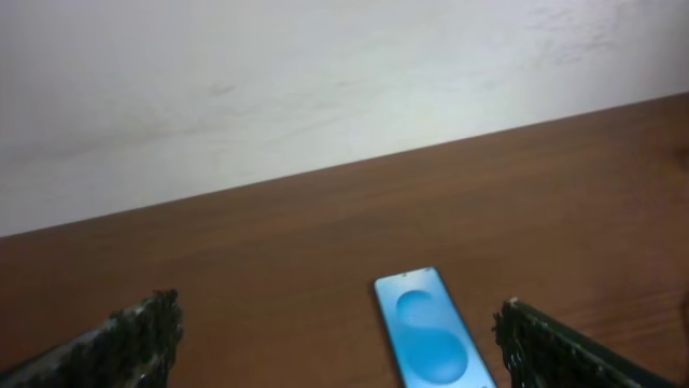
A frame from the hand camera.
Input: Which side of the fingers is the phone at (436, 351) on, and how far over?
Output: right by 8.6 centimeters
Input: How far should the end effector advance along its axis to be level with the phone at (436, 351)?
Output: approximately 15.7 centimeters
Input: Identify whether the end effector should move up or down in the wrist image to point at the phone at (436, 351).
Output: down
